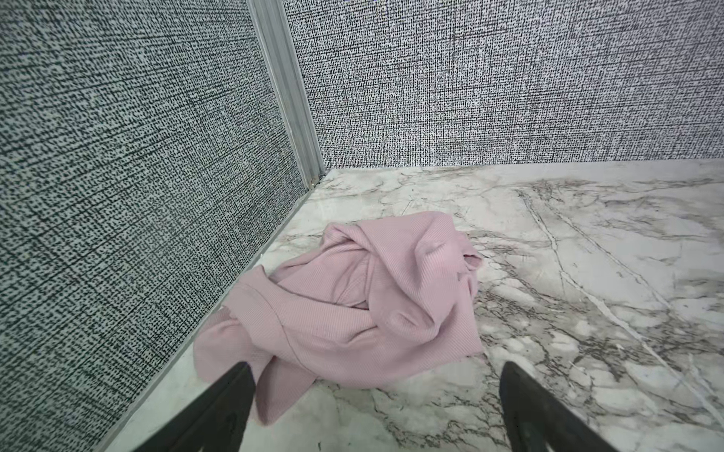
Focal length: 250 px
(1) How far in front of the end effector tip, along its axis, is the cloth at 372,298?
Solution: 99 millimetres
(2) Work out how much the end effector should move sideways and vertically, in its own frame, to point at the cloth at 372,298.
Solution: 4 millimetres to the right, 50 millimetres down
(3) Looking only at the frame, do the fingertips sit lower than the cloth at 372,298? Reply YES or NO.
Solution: YES
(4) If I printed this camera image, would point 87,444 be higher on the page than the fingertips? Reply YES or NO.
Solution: NO
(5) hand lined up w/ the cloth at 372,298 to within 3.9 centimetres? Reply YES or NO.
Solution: NO
